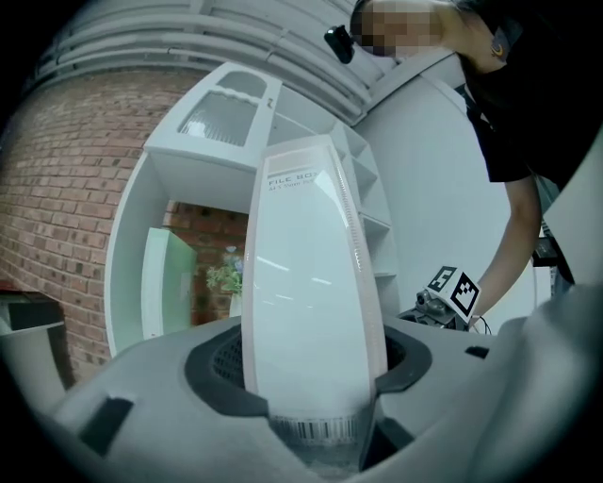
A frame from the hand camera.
The spot at pixel [302, 215] — depth? 92 millimetres
ok so the spot at pixel [291, 346] and the spot at pixel [354, 148], which one is further away from the camera in this shot the spot at pixel [354, 148]
At what distance from the camera does the spot at pixel [311, 158] appear? 112 millimetres
Find which of the spot at pixel [408, 303] and the spot at pixel [297, 258] lies farther from the camera. the spot at pixel [408, 303]
What's the distance from my viewpoint to the spot at pixel [352, 162]? 672 millimetres
